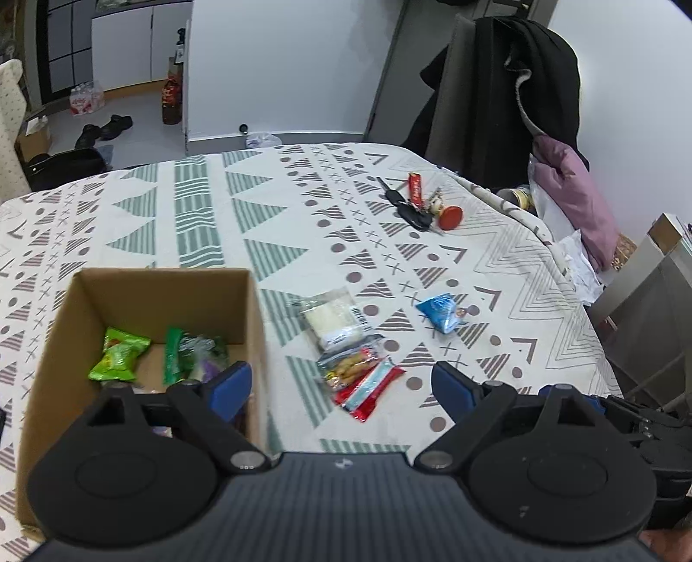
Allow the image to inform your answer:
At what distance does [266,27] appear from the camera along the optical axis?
3.243 feet

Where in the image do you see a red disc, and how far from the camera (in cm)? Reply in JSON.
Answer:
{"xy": [450, 218], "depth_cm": 46.9}

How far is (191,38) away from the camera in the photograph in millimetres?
897

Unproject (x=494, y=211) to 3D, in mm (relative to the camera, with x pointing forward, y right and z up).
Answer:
(482, 254, 129)

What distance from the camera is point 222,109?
4.044 feet

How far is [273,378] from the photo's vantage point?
0.279m

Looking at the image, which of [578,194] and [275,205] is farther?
[578,194]

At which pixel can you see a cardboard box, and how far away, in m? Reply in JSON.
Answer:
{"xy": [255, 320], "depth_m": 0.215}

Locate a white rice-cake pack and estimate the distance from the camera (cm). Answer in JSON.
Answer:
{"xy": [335, 322], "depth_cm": 30.6}

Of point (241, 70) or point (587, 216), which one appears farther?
point (241, 70)

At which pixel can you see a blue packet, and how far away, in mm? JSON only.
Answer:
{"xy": [441, 311], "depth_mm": 344}

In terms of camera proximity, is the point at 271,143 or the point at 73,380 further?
the point at 271,143

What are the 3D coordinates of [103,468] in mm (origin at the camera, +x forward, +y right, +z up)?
(46, -51, -38)

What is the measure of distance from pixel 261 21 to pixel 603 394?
5.135ft

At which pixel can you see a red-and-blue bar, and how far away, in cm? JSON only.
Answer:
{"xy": [370, 389], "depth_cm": 27.5}

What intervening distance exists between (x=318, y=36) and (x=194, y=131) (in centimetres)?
71.5

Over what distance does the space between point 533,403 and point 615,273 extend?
78.6 cm

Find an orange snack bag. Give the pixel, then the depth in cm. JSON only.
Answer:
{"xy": [350, 368], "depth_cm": 28.1}

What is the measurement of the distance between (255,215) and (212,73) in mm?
1138

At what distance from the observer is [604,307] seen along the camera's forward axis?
0.437 metres

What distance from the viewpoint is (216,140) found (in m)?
1.321

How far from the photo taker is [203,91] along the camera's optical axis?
3.686ft

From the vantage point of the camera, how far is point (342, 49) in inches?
46.91
